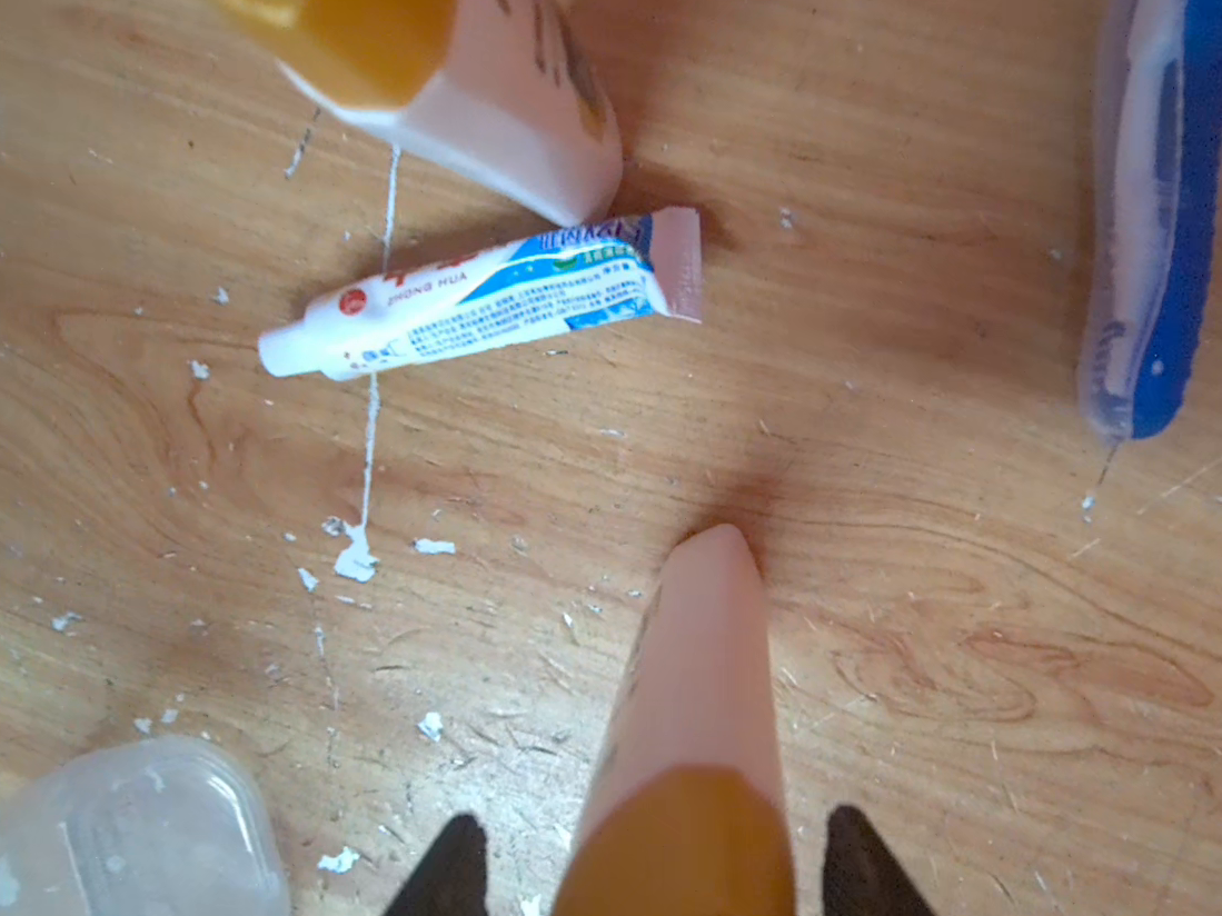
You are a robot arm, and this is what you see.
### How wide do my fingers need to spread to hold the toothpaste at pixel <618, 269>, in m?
The physical width of the toothpaste at pixel <618, 269> comes out to 0.019 meters.

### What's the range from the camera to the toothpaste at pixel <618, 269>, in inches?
Seen from the camera, the toothpaste at pixel <618, 269> lies at a depth of 6.1 inches.

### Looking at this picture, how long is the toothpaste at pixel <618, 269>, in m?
The actual length of the toothpaste at pixel <618, 269> is close to 0.100 meters.

